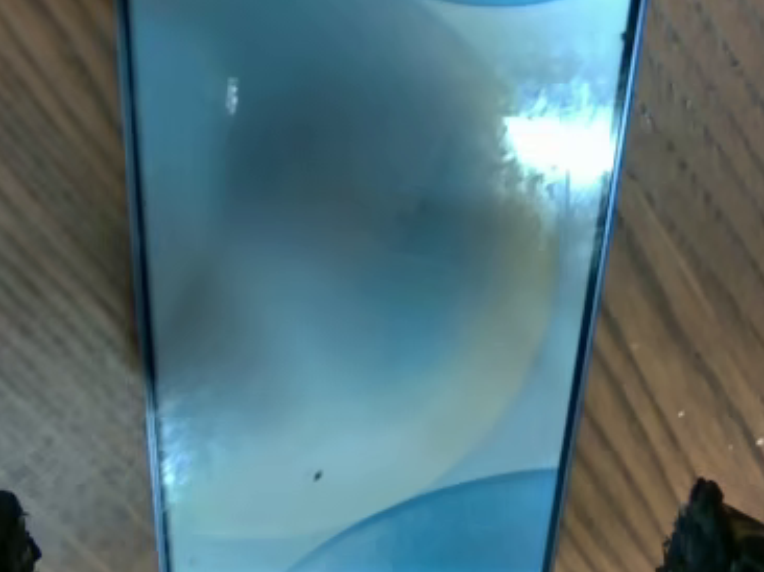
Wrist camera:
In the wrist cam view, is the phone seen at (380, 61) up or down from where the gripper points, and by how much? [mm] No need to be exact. Up 59 millimetres.
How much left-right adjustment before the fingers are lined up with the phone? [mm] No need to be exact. Right 4 millimetres.
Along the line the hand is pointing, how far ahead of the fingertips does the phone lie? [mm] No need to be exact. Around 33 millimetres.
